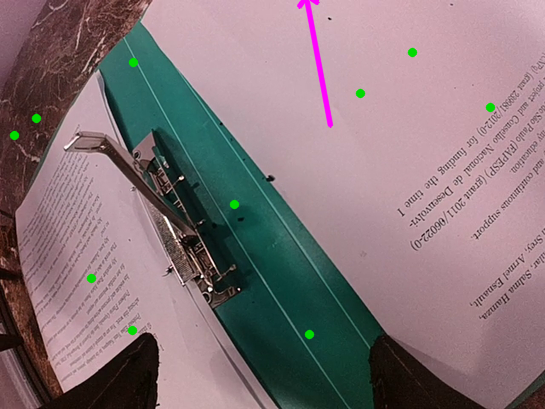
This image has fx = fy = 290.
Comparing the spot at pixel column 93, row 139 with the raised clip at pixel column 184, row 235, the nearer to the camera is the spot at pixel column 93, row 139.
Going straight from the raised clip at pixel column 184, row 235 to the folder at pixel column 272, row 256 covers 0.040 m.
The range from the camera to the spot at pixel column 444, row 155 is 0.091 m.
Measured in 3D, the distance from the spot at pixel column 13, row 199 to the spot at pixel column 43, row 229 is 0.127 m.
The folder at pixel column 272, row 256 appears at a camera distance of 0.115 m.
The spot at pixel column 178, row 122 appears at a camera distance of 0.144 m.
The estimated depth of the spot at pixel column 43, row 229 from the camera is 0.203 m.
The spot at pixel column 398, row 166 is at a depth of 0.098 m.
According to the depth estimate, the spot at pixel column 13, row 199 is 0.261 m from the camera.
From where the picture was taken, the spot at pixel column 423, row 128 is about 0.095 m away.
